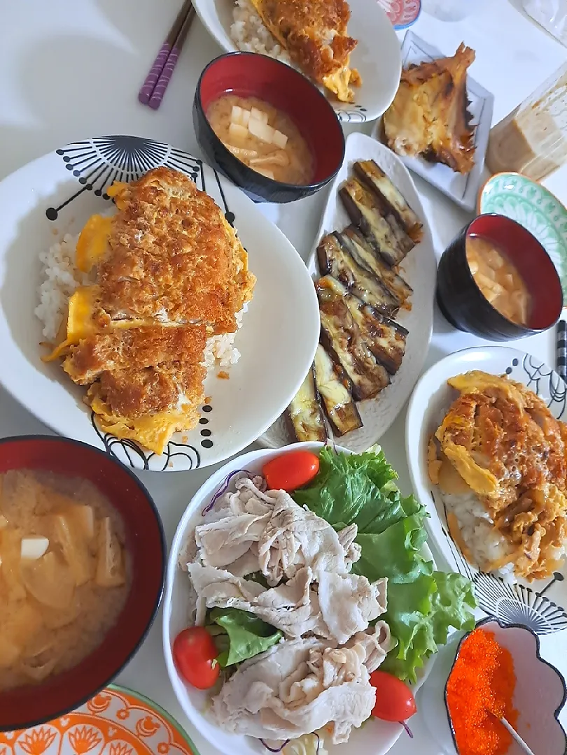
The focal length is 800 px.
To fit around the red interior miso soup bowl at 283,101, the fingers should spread 12 cm.
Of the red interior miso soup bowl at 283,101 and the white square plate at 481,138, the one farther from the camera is the white square plate.
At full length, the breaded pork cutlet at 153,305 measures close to 16 cm.
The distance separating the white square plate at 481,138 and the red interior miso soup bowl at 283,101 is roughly 25 cm.
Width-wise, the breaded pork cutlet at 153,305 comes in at 9 cm.
